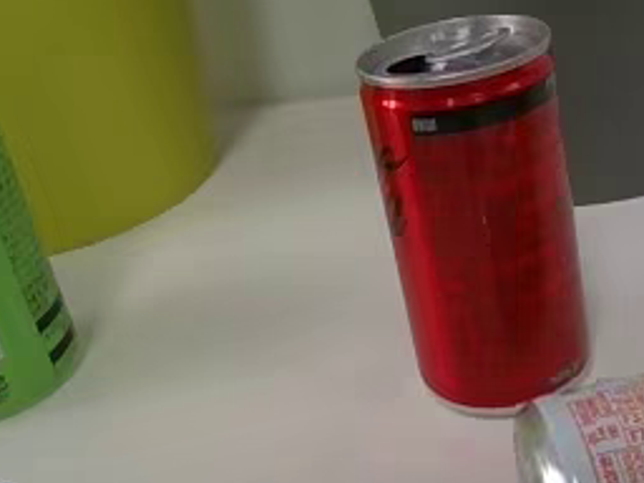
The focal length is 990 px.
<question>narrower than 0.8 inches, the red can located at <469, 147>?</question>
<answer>Nope</answer>
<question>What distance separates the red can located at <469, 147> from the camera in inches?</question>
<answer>Around 9.8 inches</answer>
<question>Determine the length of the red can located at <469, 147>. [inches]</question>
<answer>Around 4.4 inches</answer>
